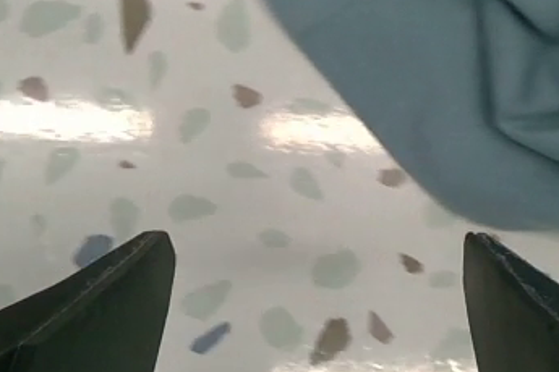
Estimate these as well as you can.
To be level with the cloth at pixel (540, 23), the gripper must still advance 0.118 metres.
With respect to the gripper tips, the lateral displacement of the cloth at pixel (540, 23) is 0.083 metres to the right.
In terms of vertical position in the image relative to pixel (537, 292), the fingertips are further up.
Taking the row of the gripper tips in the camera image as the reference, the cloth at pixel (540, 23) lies above it.
